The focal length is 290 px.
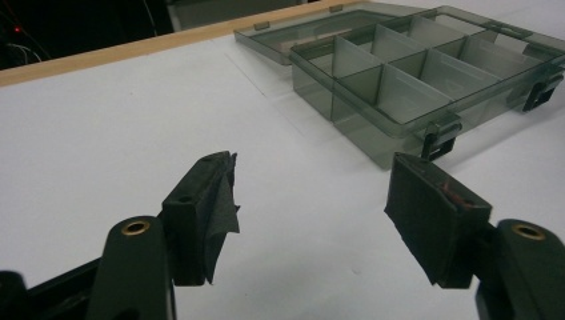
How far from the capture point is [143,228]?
0.222ft

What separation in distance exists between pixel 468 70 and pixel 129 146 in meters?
0.264

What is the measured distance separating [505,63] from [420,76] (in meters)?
0.063

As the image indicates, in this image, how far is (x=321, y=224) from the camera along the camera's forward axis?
0.169 meters

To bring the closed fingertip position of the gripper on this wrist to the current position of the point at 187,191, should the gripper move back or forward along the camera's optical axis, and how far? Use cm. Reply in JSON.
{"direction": "back", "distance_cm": 3.8}

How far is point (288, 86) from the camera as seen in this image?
0.280 meters

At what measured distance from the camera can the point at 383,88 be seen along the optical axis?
0.753 ft

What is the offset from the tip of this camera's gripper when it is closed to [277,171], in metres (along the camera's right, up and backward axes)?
(-0.013, -0.002, -0.088)

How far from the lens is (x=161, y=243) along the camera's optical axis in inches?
2.46

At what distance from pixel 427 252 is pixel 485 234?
0.015 m

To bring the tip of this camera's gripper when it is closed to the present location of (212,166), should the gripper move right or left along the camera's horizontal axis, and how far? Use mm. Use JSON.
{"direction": "left", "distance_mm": 32}

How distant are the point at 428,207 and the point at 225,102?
219 millimetres

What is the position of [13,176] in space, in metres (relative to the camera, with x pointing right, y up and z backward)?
(-0.193, -0.012, -0.206)

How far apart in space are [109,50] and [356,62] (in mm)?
350

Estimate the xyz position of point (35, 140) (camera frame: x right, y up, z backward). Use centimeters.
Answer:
(-20.2, 1.5, -23.5)

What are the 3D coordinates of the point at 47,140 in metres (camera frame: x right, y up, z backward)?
(-0.192, 0.015, -0.234)

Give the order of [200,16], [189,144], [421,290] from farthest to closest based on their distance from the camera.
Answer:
[200,16] > [189,144] > [421,290]

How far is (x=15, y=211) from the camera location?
183 mm

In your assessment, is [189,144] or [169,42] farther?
[169,42]

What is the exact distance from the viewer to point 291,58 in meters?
0.246

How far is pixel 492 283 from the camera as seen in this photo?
6.1 cm

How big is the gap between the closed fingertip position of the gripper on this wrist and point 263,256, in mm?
67

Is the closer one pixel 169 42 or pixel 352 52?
pixel 352 52

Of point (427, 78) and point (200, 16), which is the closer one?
point (427, 78)

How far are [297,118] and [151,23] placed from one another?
4.997 ft

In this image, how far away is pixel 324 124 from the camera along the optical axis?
23.6 centimetres

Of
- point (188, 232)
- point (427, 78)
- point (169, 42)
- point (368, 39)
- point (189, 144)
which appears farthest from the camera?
point (169, 42)
